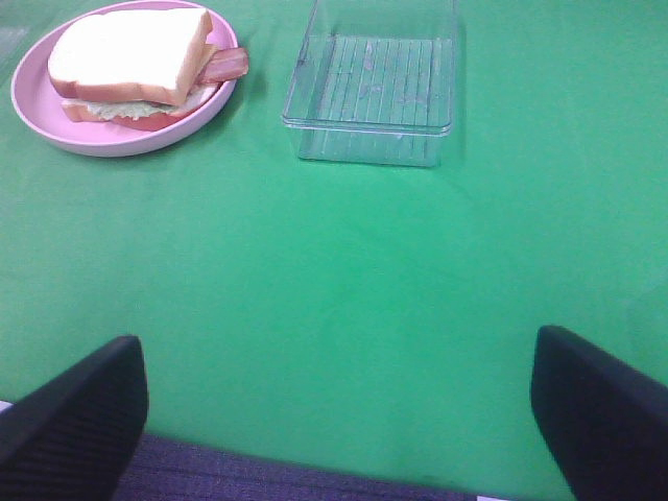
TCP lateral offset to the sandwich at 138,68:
Left by 15.4 cm.
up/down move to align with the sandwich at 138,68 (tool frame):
Up by 4.4 cm.
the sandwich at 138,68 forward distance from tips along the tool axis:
35.5 cm.
